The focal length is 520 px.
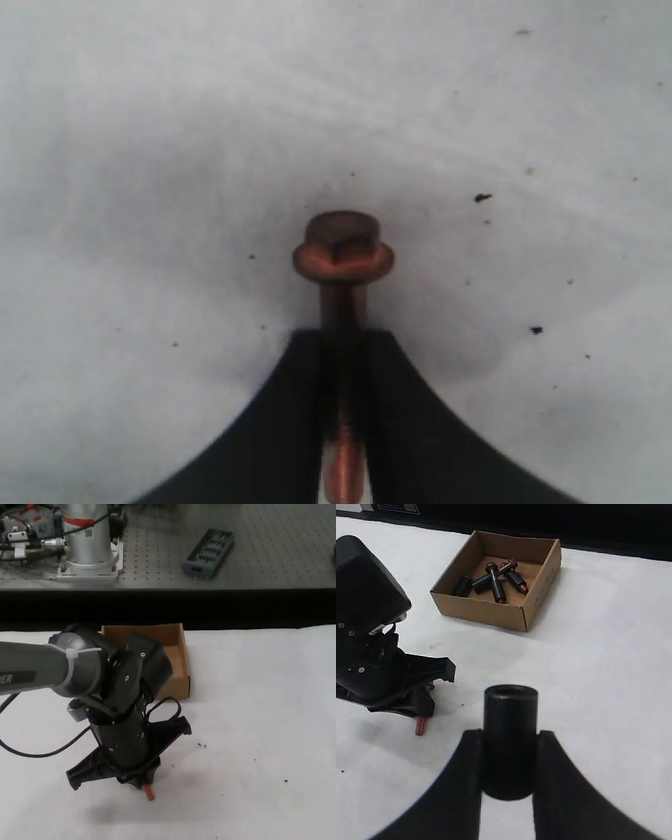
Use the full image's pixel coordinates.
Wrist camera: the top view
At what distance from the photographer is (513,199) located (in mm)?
121

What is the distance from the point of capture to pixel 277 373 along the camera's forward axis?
0.095 meters

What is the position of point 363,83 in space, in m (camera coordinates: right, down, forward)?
(0.006, -0.030, 0.106)

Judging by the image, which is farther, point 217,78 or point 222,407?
point 222,407

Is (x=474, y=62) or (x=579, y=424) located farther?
(x=579, y=424)

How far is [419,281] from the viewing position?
0.123 m

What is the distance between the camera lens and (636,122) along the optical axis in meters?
0.121

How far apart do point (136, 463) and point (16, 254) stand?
5.6cm

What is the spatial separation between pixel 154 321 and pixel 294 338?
3.1 centimetres

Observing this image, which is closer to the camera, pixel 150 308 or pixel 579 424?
pixel 150 308

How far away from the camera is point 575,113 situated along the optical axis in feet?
0.386

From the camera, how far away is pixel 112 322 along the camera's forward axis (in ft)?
0.367

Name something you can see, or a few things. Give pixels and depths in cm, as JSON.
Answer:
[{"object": "white cloth", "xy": [127, 157], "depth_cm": 10.2}, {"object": "copper bolt", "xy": [343, 262], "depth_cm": 9.6}]

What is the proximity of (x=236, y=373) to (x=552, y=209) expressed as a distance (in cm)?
8.4

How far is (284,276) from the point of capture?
116 millimetres

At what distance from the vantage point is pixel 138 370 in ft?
0.382

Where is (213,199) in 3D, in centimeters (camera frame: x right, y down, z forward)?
(-2.6, -0.6, 10.8)

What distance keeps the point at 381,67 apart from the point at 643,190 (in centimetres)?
7.3
